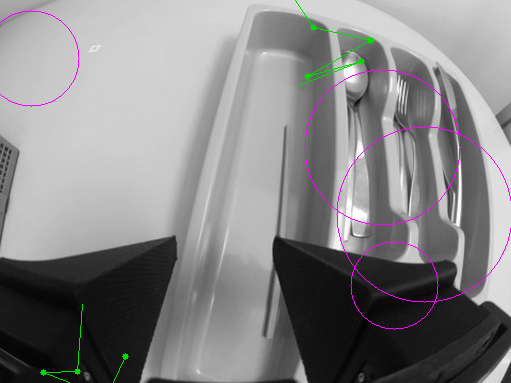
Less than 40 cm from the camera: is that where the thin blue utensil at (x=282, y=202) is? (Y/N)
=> Y
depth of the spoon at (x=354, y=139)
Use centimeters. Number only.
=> 21.3
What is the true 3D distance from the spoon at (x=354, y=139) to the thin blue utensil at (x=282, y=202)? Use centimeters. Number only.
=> 9.7
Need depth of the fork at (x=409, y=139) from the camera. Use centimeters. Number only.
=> 22.3
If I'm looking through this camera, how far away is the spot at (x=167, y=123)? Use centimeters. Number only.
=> 20.8
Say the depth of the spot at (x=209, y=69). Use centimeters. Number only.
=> 23.4
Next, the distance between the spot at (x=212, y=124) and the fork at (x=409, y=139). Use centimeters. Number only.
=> 21.0
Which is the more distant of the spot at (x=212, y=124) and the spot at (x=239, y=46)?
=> spot at (x=212, y=124)
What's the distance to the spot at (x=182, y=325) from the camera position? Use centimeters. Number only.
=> 12.3
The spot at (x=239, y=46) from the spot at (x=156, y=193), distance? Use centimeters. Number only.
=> 14.0
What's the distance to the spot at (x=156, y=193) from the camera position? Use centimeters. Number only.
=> 18.7
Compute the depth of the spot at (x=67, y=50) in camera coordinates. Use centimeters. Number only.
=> 23.9
